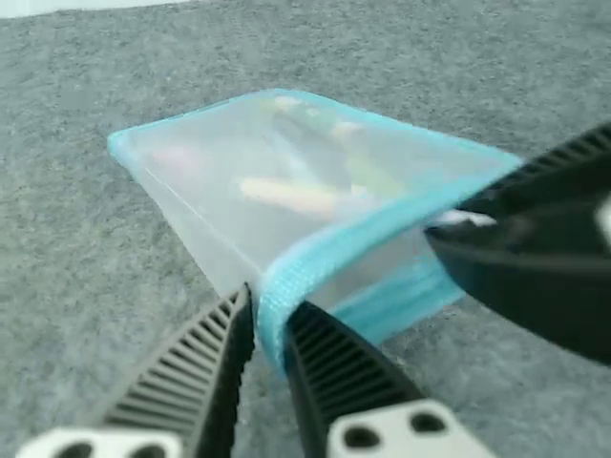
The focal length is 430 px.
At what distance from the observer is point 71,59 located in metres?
0.31

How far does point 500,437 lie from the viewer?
18.2 cm

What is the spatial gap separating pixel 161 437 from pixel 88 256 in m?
0.18

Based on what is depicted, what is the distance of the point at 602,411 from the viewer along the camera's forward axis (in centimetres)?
18.6

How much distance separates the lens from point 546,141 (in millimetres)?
259

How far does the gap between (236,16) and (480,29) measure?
18.2 cm

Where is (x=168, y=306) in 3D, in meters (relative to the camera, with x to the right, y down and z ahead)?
(-0.068, 0.037, 0.214)

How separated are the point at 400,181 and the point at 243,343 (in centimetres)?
13.2

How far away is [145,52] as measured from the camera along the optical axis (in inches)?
12.32

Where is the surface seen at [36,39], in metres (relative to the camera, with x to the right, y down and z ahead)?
(-0.200, -0.143, 0.319)

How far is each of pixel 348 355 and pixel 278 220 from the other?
0.351 ft

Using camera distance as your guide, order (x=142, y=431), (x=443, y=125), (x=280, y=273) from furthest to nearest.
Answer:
1. (x=443, y=125)
2. (x=280, y=273)
3. (x=142, y=431)

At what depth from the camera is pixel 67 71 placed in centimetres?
30.2

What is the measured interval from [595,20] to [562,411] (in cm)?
28.3

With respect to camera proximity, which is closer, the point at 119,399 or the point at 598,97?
the point at 119,399

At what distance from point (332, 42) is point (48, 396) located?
10.86 inches

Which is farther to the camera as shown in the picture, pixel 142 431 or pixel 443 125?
pixel 443 125

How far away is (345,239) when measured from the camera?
122mm

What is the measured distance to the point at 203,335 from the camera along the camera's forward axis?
10.1cm

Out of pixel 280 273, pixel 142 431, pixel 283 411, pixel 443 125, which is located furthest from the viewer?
pixel 443 125

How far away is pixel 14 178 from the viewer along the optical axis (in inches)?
10.00

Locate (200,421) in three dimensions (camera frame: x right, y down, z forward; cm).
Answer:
(-1.9, 3.4, 7.7)

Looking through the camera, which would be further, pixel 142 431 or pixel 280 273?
pixel 280 273
